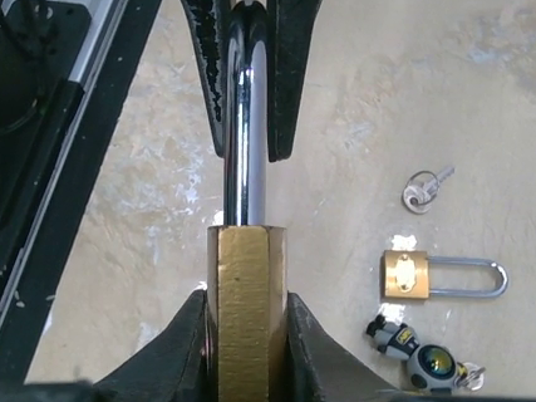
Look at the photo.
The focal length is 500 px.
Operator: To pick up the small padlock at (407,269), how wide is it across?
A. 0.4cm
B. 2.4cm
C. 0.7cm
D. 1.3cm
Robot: B
